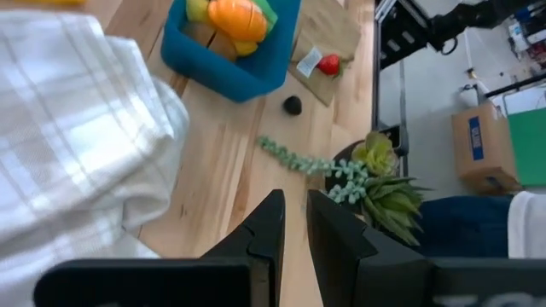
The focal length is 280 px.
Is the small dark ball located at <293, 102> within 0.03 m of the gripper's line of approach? yes
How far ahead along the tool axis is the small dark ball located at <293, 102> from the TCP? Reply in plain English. In the gripper's forward direction, the gap from the tips to the small dark ball located at <293, 102> measures 27.5 cm.
